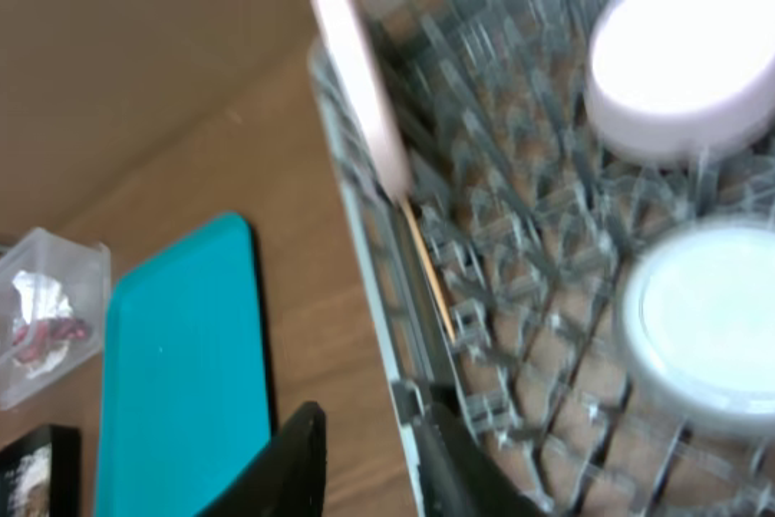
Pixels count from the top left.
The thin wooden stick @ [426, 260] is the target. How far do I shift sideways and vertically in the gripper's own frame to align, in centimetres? Right: 5 centimetres; down: 10 centimetres.
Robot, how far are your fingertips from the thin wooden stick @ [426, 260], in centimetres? Roughly 32 centimetres.
